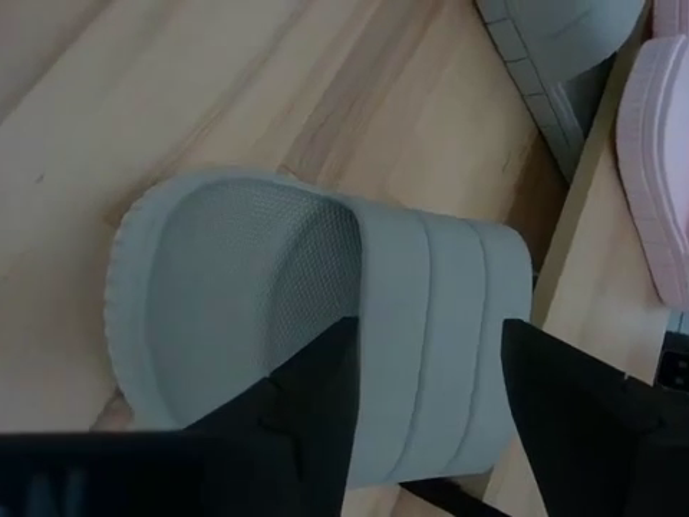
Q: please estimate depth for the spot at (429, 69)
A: approx. 22.3 cm
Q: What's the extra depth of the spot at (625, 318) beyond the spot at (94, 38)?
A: approx. 16.1 cm
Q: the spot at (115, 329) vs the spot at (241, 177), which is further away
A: the spot at (241, 177)
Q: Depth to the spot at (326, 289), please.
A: approx. 15.1 cm
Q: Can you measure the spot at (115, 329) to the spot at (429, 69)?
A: approx. 18.0 cm
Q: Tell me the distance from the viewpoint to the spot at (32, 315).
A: approx. 12.9 cm
